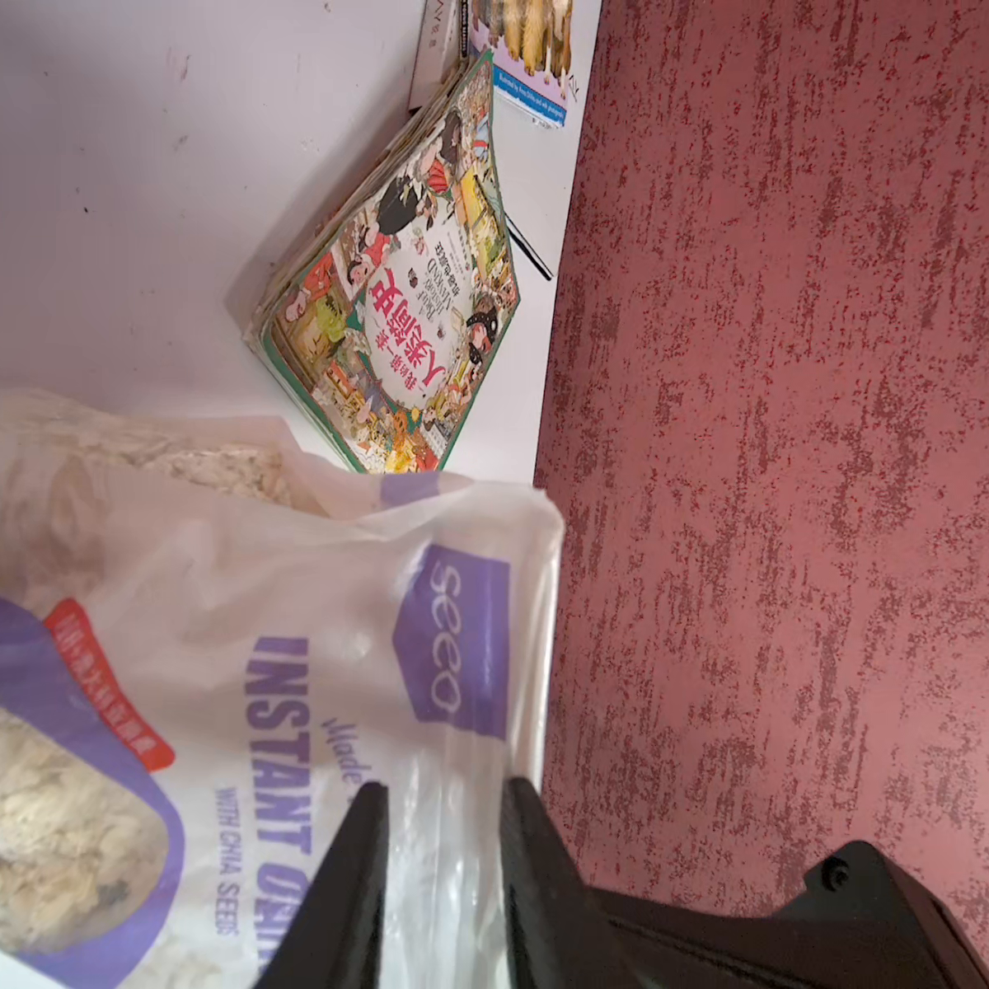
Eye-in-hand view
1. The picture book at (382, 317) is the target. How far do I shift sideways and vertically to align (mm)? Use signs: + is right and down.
-38, -24
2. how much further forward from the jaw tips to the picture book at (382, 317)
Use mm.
282
